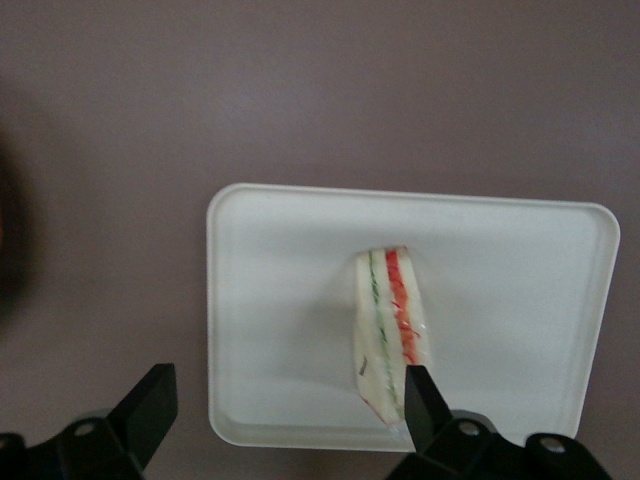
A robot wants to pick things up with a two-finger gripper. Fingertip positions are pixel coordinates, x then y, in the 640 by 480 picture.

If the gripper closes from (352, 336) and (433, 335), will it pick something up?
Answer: Yes

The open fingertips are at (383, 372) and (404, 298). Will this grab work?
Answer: No

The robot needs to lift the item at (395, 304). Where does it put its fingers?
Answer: [[343, 359], [446, 332]]

